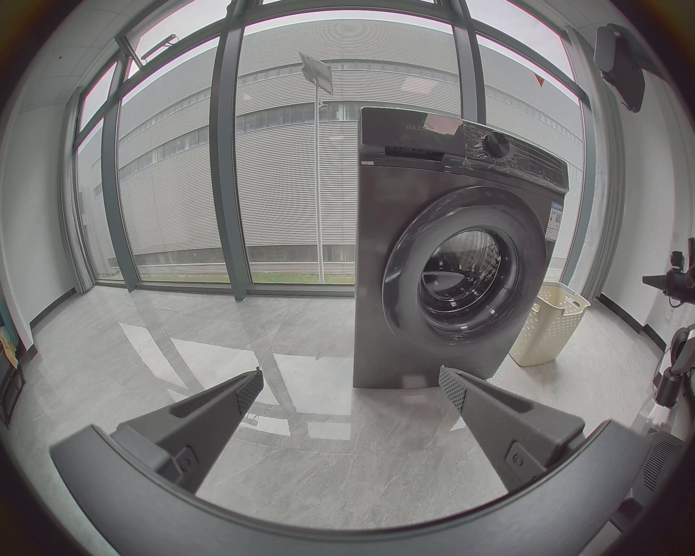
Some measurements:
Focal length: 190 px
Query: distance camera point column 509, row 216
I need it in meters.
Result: 0.35 meters.
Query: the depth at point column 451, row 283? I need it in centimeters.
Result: 46 centimeters.
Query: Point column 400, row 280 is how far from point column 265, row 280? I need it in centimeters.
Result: 115 centimeters.
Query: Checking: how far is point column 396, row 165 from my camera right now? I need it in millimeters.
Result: 322 millimeters.
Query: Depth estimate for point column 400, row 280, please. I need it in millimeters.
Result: 398 millimeters.
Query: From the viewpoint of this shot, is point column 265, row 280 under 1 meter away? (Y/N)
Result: N.
